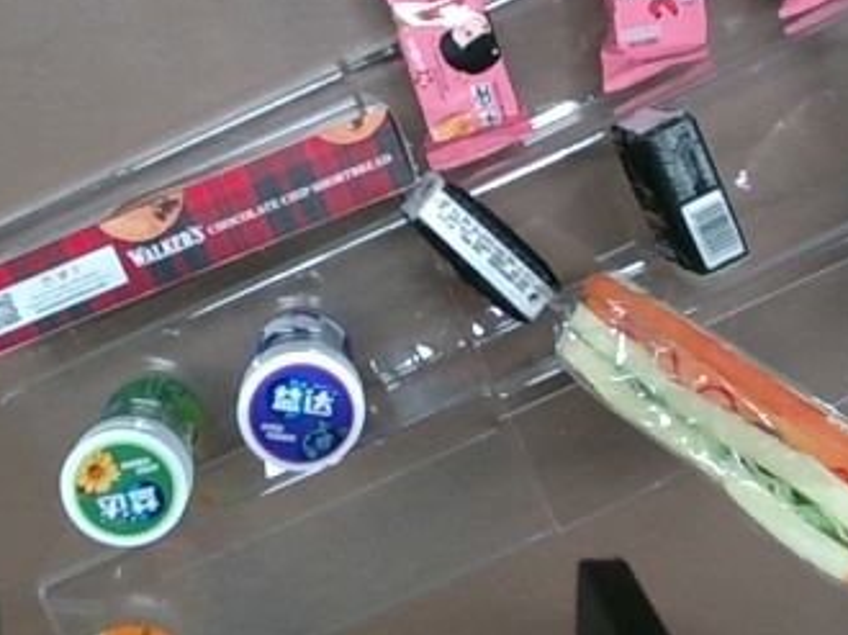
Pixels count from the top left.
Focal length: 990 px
To sit in the horizontal centre of the image, should the small black box seen at <669, 165> move right or left?
[a] left
[b] right
=> a
Would a person carrying the small black box seen at <669, 165> over to the red plaid biscuit box seen at <350, 165> have to move it toward the right or the left side of the photo?
[a] right
[b] left
=> b
Would advancing the gripper 0.56m along its pointing direction carry the fingertips beyond the point level with the small black box seen at <669, 165>?
[a] Yes
[b] No
=> a
